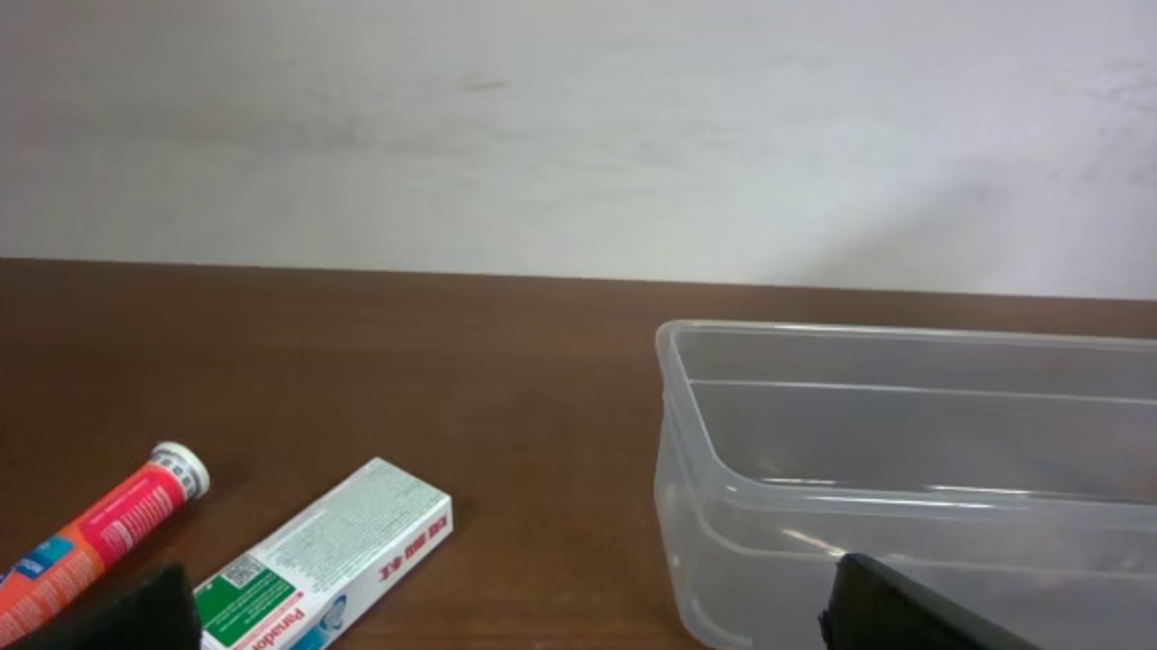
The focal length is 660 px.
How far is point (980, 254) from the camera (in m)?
0.62
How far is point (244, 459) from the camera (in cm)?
38.6
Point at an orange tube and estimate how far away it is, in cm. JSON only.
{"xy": [49, 576], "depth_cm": 27.6}
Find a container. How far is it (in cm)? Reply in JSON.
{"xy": [944, 451], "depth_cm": 36.5}
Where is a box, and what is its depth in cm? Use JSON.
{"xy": [286, 596], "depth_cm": 26.7}
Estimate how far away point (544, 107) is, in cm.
56.1
